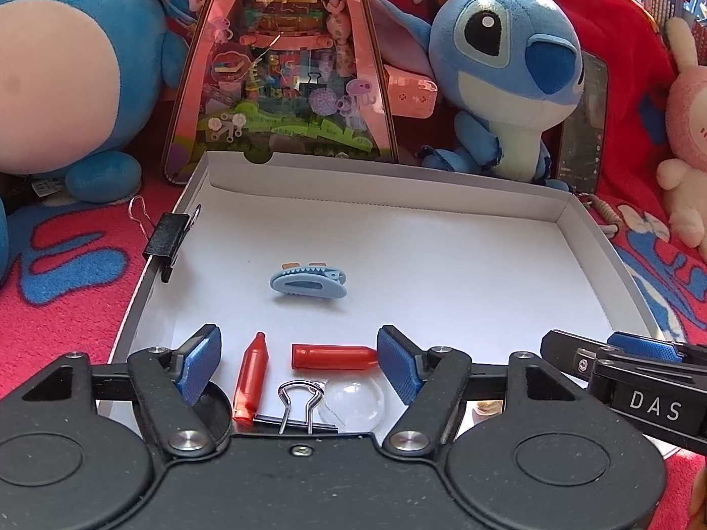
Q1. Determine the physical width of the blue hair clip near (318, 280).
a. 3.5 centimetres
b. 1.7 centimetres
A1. b

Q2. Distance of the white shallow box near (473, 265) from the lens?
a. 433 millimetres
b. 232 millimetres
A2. b

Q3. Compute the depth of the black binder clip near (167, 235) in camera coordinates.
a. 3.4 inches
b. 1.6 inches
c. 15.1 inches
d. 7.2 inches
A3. d

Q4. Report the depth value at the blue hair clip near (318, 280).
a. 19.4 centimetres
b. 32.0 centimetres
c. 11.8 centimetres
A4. a

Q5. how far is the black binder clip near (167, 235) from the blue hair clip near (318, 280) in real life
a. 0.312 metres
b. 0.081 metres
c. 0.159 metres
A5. b

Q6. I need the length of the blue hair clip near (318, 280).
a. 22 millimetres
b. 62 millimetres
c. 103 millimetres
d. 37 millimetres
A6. d

